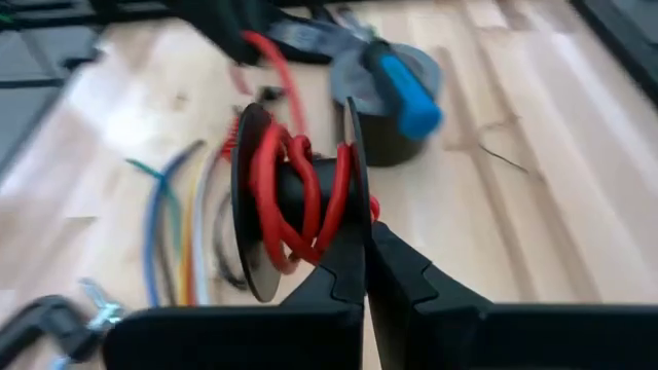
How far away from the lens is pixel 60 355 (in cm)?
25.9

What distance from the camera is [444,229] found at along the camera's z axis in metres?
0.292

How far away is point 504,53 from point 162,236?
0.457 metres

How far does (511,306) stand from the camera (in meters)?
0.037

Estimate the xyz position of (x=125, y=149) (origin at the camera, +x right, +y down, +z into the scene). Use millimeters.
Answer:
(-237, -38, 388)

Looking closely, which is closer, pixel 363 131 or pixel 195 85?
pixel 363 131

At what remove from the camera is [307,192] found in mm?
106

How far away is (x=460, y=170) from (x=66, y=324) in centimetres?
36.6

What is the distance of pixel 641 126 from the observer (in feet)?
1.108

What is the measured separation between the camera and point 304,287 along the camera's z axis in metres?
0.064

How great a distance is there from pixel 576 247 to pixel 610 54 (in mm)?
288

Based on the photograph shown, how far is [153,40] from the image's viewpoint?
1.729ft

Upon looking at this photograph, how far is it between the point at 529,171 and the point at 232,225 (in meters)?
0.291

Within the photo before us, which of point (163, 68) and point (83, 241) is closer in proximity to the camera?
point (83, 241)

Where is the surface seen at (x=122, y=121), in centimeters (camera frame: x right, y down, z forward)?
(-25.9, -7.7, 41.9)

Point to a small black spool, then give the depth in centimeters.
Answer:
(298, 200), 10.8 centimeters

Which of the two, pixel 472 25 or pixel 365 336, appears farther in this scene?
pixel 472 25

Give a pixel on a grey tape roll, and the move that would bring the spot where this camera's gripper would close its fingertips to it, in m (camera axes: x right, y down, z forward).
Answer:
(385, 137), offset (0.041, -0.059, 0.192)

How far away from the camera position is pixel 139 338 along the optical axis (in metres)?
0.034
